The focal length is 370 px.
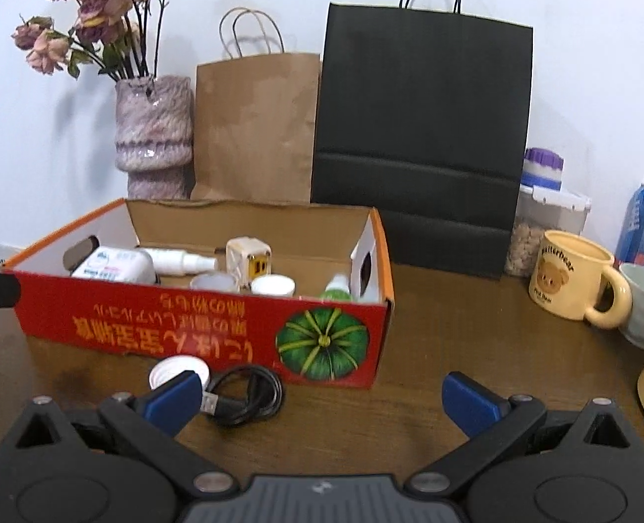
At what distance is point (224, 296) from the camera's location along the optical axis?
218 mm

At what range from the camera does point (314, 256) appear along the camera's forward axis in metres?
0.446

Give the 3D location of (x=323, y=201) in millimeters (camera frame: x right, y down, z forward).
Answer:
(1, -75, 459)

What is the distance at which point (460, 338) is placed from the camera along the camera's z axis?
0.308 meters

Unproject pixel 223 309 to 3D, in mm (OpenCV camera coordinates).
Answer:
(-61, 29, 222)

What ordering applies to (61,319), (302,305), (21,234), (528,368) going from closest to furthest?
(302,305), (61,319), (528,368), (21,234)

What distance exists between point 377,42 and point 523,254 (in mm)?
320

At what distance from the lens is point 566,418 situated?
0.075 m

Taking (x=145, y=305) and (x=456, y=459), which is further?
(x=145, y=305)

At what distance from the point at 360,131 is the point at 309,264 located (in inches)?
6.76

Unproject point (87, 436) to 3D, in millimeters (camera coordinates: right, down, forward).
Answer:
(-59, 43, 71)

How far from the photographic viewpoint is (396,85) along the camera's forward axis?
0.392 m

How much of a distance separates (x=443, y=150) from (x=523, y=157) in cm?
9.7

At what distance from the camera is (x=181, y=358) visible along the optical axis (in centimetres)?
23.6

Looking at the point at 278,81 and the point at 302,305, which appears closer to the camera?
the point at 302,305

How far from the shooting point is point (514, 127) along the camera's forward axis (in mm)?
365

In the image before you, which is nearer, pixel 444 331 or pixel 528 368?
pixel 528 368

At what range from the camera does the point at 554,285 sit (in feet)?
1.141

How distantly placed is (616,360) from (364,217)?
323 millimetres

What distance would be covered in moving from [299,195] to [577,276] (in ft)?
1.209

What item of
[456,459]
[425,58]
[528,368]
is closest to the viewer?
[456,459]

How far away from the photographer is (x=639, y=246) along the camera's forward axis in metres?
0.415

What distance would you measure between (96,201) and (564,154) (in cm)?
89.6
